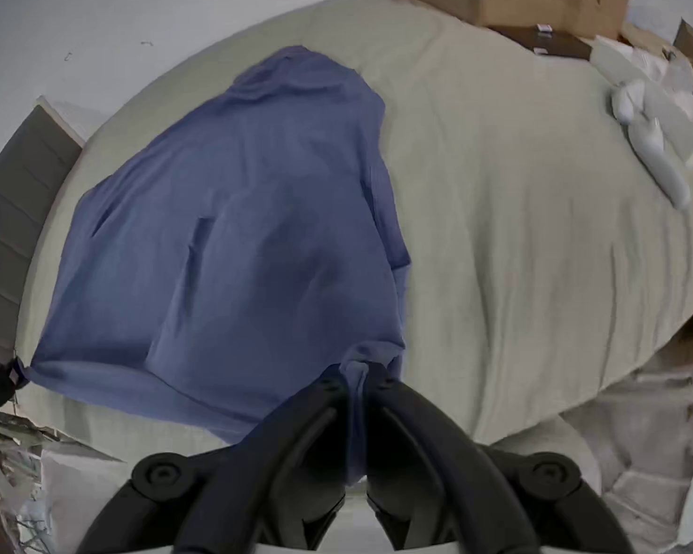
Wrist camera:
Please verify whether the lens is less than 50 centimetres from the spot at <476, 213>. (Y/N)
Y
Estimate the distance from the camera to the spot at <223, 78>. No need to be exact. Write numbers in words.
Forty-two centimetres
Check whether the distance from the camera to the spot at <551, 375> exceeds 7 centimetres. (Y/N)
Y
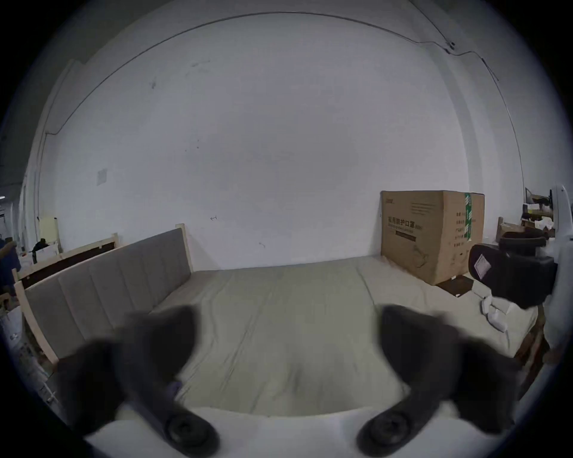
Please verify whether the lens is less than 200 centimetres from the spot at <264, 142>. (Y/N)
Y
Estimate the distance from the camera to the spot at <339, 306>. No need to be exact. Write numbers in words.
Sixty-six centimetres
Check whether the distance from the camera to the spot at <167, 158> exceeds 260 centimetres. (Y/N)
N
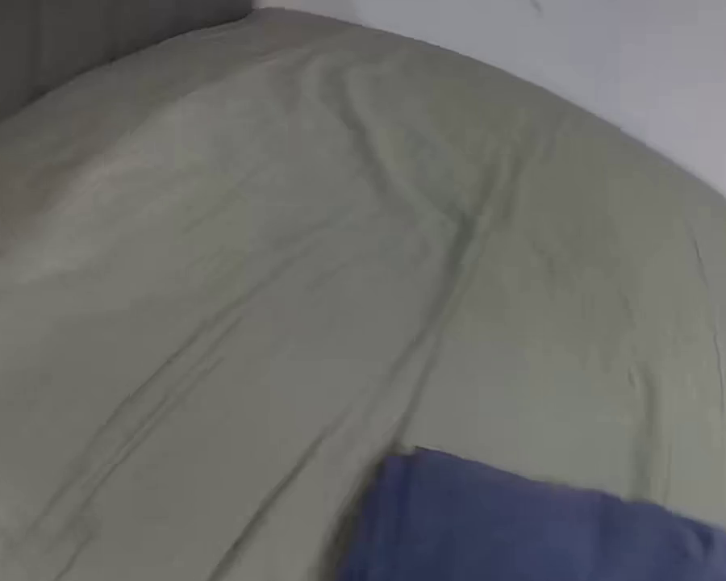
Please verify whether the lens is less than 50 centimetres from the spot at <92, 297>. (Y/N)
Y
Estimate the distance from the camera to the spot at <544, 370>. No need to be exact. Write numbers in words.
Twenty-eight centimetres
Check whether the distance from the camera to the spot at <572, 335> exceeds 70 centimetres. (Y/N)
N
